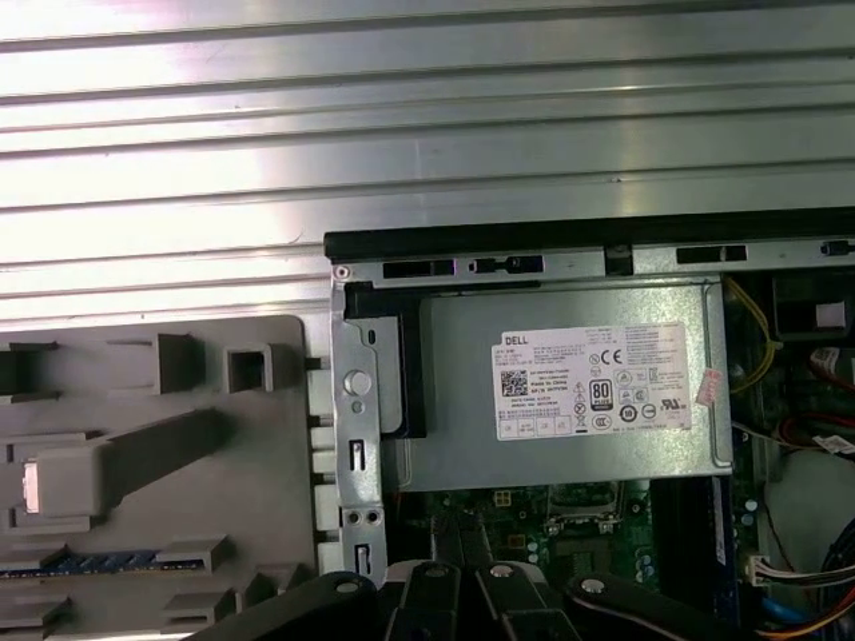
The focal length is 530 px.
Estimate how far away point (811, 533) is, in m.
0.355
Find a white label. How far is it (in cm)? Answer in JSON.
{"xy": [577, 381], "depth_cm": 20.8}
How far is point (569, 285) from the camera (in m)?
0.206
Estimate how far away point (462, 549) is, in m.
0.134
